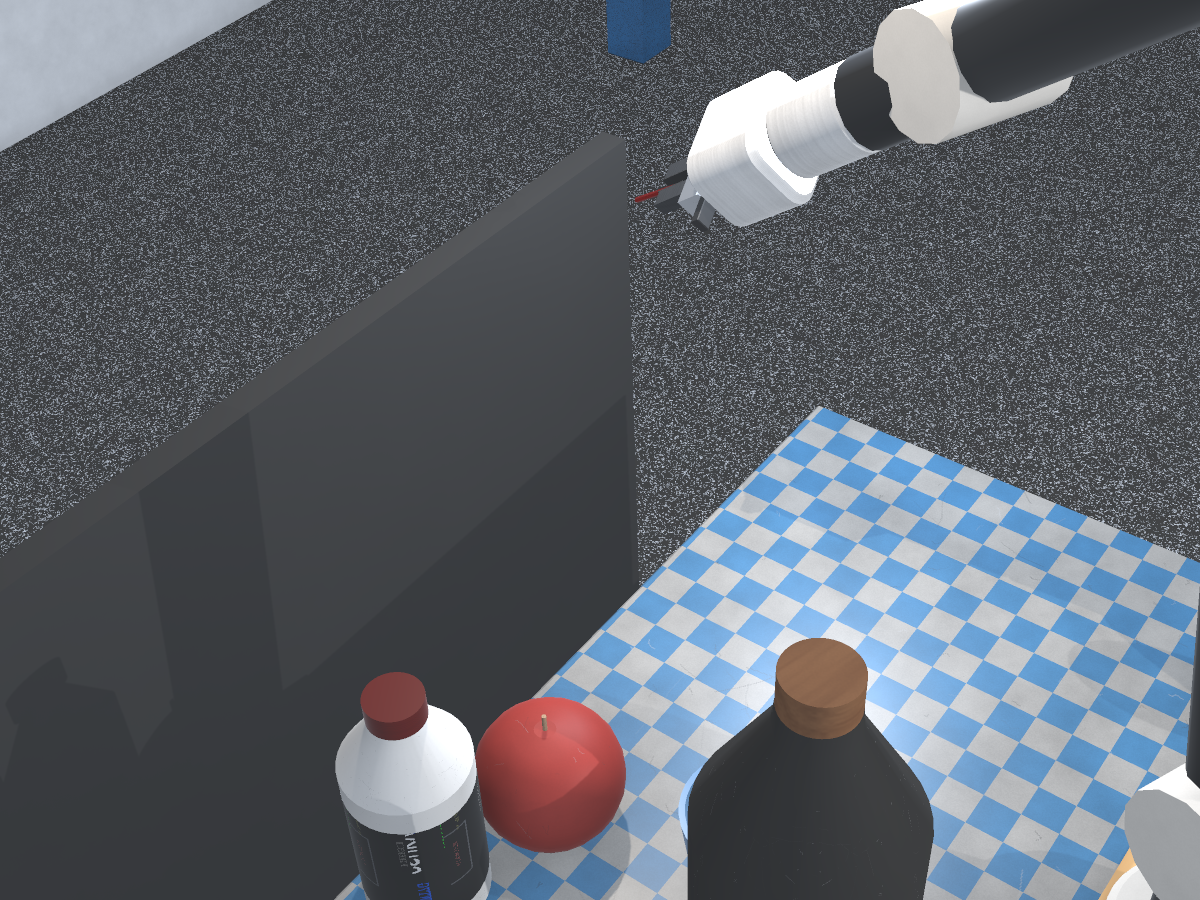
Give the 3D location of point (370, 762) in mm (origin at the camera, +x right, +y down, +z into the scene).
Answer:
(-107, 145, 728)

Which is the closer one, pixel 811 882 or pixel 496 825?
pixel 811 882

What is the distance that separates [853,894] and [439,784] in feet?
0.847

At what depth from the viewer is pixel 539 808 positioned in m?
0.784

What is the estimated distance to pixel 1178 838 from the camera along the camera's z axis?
668 mm

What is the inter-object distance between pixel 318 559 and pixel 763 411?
158.1 cm

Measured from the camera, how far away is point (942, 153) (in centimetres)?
306.9

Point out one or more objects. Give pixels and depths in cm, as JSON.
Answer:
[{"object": "bottle", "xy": [413, 797], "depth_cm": 72.7}]

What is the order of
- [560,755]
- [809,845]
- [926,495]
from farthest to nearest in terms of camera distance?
1. [926,495]
2. [560,755]
3. [809,845]

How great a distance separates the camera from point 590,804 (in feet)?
2.592

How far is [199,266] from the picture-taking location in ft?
9.411

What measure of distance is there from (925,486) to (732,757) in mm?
520

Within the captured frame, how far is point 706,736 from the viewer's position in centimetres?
88.4

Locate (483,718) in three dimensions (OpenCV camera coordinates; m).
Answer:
(-0.092, 0.212, 1.238)

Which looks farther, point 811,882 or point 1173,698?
point 1173,698

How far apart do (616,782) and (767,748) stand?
0.948 ft

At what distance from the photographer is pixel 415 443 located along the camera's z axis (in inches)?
40.17

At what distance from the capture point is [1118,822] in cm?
83.1
